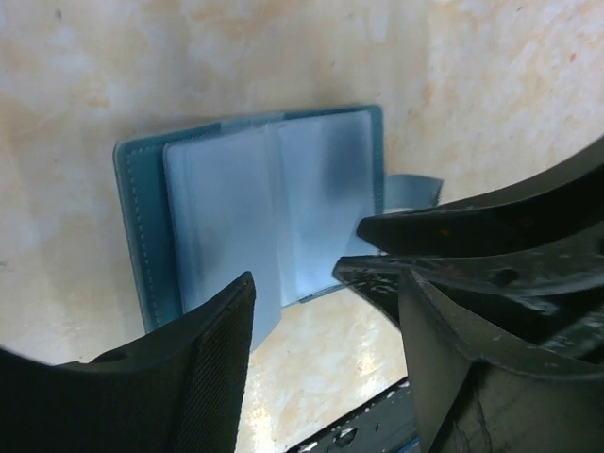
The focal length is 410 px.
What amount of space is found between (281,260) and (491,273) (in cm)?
10.3

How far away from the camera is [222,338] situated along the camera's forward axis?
101mm

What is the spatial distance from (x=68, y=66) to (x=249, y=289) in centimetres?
10.2

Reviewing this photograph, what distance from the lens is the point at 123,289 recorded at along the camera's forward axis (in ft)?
0.58

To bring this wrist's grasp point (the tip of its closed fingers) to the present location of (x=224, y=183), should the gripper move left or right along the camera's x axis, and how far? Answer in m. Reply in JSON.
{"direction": "left", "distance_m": 0.041}

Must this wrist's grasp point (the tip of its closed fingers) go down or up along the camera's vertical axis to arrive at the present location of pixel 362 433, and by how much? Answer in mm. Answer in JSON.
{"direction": "down", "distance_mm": 132}

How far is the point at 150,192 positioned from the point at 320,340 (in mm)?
148

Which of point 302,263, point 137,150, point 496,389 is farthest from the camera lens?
point 302,263

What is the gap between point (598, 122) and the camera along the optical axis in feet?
1.30

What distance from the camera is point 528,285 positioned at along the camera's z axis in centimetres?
12.3

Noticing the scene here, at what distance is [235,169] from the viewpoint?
169 millimetres

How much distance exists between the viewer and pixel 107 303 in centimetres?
17.5

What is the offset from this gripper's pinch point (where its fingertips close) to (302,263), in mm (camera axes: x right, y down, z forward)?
(-10, 0, 67)

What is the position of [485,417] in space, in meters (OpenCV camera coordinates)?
(0.030, 0.032, 0.065)

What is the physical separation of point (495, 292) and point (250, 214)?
0.10 m

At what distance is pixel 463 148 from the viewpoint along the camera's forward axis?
0.28m

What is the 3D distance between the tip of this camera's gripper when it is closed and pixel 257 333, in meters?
0.07

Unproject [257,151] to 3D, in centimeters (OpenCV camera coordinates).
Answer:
(-1.9, -3.3, 17.9)

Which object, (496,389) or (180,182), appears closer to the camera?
(496,389)

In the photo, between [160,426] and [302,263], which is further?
[302,263]

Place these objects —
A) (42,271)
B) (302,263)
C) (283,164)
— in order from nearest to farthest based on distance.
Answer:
(42,271) → (283,164) → (302,263)

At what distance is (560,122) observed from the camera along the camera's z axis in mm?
352

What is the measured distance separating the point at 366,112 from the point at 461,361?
0.548 feet

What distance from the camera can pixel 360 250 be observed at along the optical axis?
0.23 m

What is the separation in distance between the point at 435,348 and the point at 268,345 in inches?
5.80

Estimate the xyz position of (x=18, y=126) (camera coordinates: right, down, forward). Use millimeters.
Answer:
(-97, -34, 145)

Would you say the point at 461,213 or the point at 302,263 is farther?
the point at 302,263
